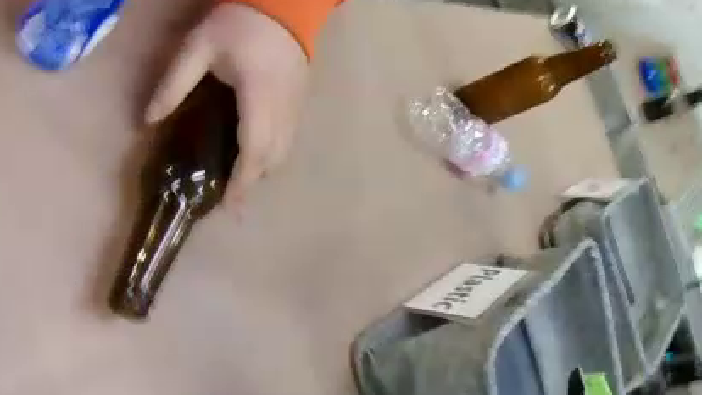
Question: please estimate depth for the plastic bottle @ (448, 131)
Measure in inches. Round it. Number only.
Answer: 24

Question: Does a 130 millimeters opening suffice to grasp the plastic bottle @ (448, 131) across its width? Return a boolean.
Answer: true

